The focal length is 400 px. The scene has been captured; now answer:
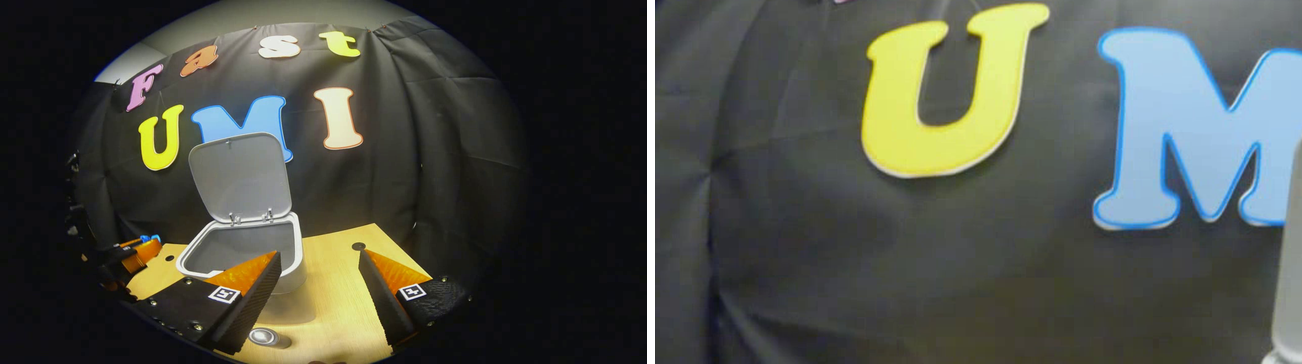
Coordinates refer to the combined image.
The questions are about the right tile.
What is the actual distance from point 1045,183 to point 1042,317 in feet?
0.74

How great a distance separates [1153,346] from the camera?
1.611ft

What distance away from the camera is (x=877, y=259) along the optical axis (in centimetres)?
65.6

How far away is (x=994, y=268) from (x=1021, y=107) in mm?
274

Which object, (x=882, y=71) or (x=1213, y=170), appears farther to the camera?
(x=882, y=71)

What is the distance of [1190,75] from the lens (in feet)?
1.67

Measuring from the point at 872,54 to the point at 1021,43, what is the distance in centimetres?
29.4

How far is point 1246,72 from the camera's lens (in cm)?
48.6

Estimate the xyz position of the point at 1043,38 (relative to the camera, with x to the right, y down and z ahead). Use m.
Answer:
(0.082, -0.266, 0.603)

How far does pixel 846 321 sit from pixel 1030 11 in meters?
0.68

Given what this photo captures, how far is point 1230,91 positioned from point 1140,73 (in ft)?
0.46

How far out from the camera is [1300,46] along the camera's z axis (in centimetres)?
46.0

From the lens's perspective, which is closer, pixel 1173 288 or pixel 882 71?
pixel 1173 288

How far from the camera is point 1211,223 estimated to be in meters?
0.48

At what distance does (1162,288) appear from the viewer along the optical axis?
19.49 inches

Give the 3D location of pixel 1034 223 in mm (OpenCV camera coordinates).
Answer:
(83, 67, 567)

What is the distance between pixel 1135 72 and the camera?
539mm

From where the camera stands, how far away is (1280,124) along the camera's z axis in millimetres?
454

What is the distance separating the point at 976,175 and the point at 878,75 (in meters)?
0.30

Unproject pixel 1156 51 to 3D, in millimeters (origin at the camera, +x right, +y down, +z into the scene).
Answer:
(245, -235, 531)
